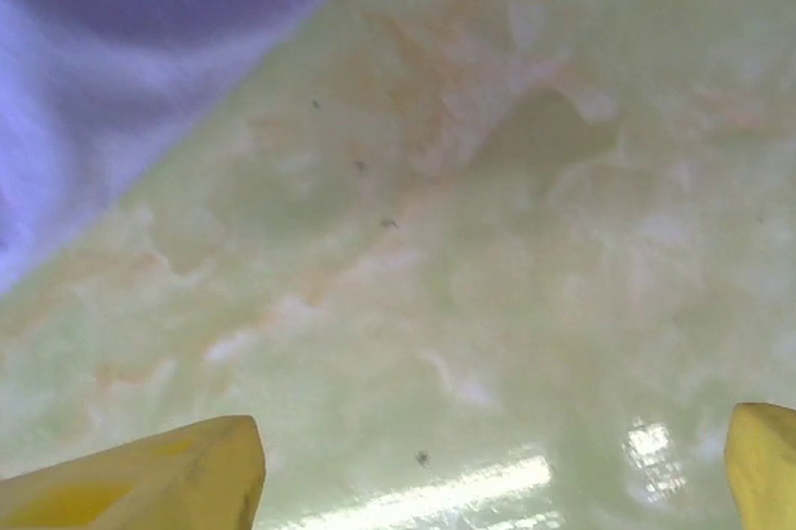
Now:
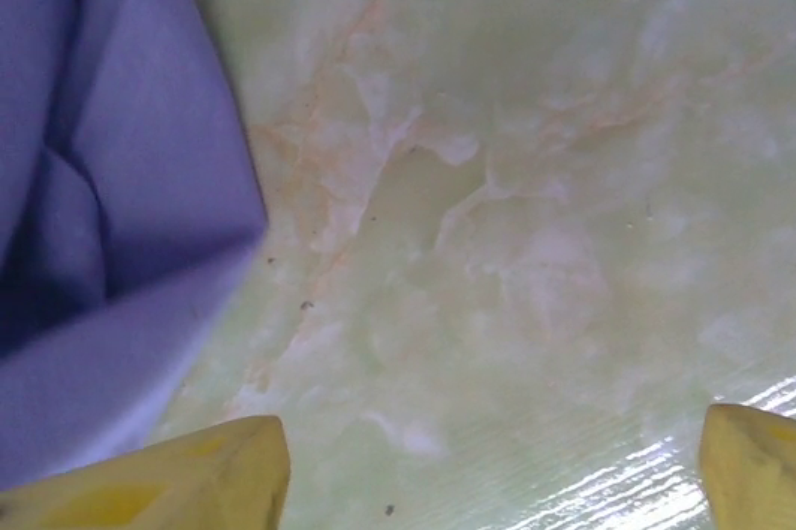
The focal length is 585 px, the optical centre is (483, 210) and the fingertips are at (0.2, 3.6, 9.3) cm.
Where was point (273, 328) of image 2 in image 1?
[341, 239]
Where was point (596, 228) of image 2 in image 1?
[708, 221]
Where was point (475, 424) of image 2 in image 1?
[538, 387]
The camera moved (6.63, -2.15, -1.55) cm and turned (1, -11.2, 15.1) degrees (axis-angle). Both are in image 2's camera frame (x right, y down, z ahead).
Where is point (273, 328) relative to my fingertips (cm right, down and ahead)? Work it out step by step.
Match in image 1: (341, 239)
Lens distortion: small
Corrected for the turn = (341, 239) rotated by (-1, 11.2, -15.1) degrees = (470, 269)
Disparity in x = 470 - 273 = 197 px
Pixels from centre = 470 - 483 = -13 px
Depth = (focal length * move right - pixels from centre * move ahead) / disparity = (585 * 6.63 - (-13) * (-1.55)) / 197 = (3878.55 - 20.15) / 197 = 3858.4 / 197 = 19.6 cm
Right of the camera = (x - centre x) * depth / focal length = (273 - 483) * 19.6 / 585 = -7.0 cm
Down from the camera = (y - centre y) * depth / focal length = (328 - 210) * 19.6 / 585 = 4.0 cm
From the fingertips = (right, down, depth) - fingertips = (-7.0, 4.0, 19.6) - (0.2, 3.6, 9.3) = (-7.2, 0.4, 10.3) cm
Is that point where the fingertips would close? no
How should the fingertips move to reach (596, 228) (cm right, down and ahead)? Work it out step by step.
Match in image 1: (708, 221)
Lens distortion: small
Corrected for the turn = (708, 221) rotated by (-1, 11.2, -15.1) degrees = (846, 152)
Disparity in x = 846 - 596 = 250 px
Pixels from centre = 846 - 483 = 363 px
Depth = (focal length * move right - pixels from centre * move ahead) / disparity = (585 * 6.63 - 363 * (-1.55)) / 250 = (3878.55 - (-562.65)) / 250 = 4441.2 / 250 = 17.8 cm
Right of the camera = (x - centre x) * depth / focal length = (596 - 483) * 17.8 / 585 = 3.4 cm
Down from the camera = (y - centre y) * depth / focal length = (228 - 210) * 17.8 / 585 = 0.5 cm
From the fingertips = (right, down, depth) - fingertips = (3.4, 0.5, 17.8) - (0.2, 3.6, 9.3) = (3.2, -3.1, 8.5) cm
Is that point where the fingertips would close? no
